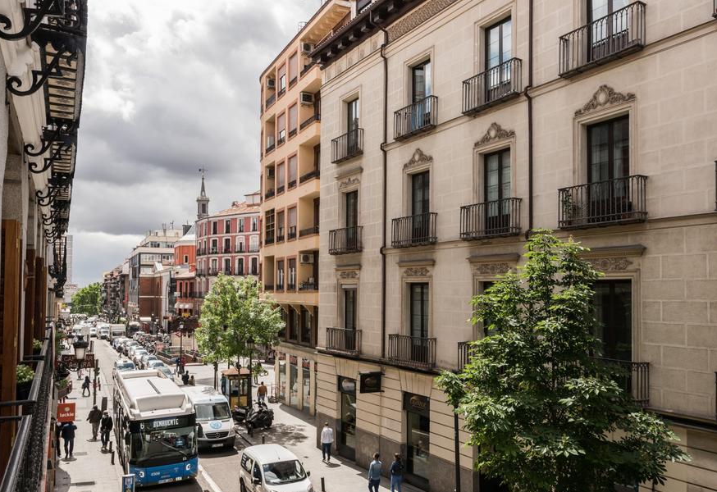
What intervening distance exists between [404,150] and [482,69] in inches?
166

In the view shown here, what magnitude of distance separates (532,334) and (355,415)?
1398 cm

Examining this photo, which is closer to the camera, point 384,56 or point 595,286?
point 595,286

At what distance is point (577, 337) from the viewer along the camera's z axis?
1027 centimetres

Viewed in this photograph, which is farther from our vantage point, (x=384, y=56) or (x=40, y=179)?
(x=384, y=56)

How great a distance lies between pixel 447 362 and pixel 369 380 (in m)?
3.61

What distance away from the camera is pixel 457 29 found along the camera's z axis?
18802 mm

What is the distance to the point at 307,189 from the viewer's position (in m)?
30.0

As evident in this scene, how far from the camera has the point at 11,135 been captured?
685cm

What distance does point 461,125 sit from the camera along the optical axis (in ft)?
60.3

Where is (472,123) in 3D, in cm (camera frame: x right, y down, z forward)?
(359, -387, 1796)

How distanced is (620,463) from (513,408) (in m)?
1.94

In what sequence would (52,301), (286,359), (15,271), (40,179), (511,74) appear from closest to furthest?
1. (15,271)
2. (40,179)
3. (511,74)
4. (52,301)
5. (286,359)

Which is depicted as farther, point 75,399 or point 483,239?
point 75,399

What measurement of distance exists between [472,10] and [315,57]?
10.4m

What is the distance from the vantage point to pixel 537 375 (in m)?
10.5

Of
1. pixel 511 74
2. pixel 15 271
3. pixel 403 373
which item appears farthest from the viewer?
pixel 403 373

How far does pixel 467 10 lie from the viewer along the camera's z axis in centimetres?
1840

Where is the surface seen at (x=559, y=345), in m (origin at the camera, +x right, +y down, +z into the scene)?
(3.74, 1.86, 10.61)

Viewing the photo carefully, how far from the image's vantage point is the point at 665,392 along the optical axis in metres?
12.2

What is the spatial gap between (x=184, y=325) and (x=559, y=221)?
66.7 meters

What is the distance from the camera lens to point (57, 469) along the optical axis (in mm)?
22316

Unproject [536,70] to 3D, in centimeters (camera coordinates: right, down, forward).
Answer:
(497, -492, 1593)
